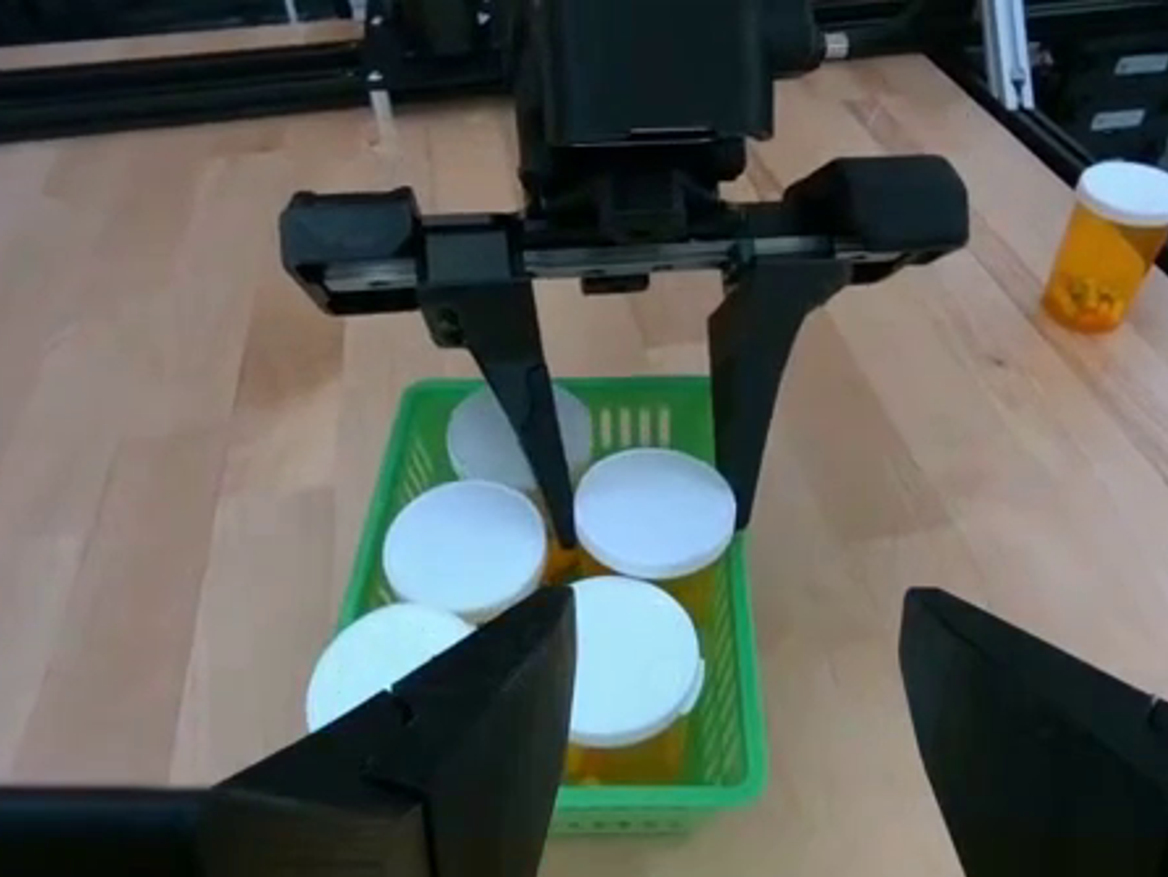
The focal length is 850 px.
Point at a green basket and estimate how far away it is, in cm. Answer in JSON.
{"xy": [650, 409], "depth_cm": 30.2}
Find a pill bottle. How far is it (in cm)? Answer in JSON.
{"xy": [1130, 195], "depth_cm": 37.0}
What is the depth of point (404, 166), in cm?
52.9
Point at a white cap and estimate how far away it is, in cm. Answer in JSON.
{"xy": [640, 676], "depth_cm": 20.7}
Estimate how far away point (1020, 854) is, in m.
0.075
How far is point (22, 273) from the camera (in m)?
0.452
